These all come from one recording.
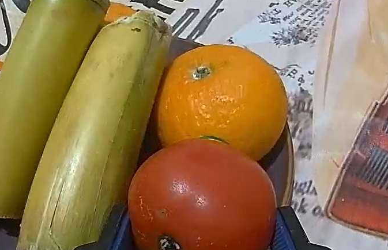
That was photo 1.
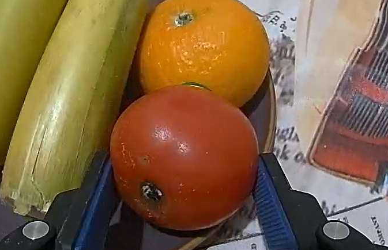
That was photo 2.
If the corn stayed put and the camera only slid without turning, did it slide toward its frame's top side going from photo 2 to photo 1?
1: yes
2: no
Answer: 1: yes
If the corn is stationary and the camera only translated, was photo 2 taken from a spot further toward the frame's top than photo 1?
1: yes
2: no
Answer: 2: no
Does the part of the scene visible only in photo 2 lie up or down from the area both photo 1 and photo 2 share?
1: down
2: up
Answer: 1: down
